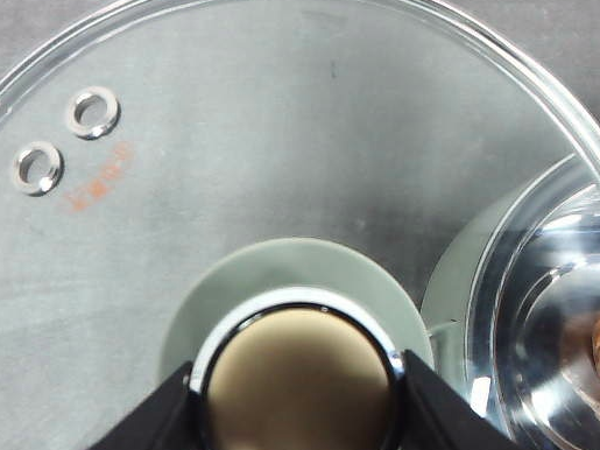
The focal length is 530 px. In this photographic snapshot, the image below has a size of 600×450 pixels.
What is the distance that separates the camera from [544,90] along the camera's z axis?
0.18m

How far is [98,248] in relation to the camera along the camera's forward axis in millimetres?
424

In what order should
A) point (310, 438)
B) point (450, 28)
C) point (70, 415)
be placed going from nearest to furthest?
point (310, 438), point (450, 28), point (70, 415)

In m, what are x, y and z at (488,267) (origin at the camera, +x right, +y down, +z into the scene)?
(0.095, 0.021, 0.265)

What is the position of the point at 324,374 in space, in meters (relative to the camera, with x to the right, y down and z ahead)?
(0.005, 0.030, 0.104)

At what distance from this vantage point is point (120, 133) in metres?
0.45

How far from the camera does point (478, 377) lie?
252mm

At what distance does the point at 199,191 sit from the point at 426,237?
185mm

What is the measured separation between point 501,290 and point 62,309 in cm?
32.4

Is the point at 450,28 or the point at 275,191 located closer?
the point at 450,28

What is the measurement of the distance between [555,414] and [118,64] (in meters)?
0.43

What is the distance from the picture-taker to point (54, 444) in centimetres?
39.0

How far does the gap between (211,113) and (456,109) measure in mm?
201

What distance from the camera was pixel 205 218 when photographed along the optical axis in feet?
1.40

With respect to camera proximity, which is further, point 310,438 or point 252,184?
point 252,184

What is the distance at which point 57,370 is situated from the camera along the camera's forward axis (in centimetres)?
40.3

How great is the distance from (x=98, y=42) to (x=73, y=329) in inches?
10.92

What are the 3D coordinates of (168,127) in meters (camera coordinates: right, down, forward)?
(-0.110, -0.081, 0.446)

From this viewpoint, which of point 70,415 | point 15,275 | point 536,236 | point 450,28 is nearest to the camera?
point 450,28

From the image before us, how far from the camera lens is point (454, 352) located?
0.26 metres

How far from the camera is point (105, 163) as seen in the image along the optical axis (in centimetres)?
44.2

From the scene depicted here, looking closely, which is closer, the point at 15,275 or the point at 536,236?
the point at 536,236

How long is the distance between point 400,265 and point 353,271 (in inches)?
11.33
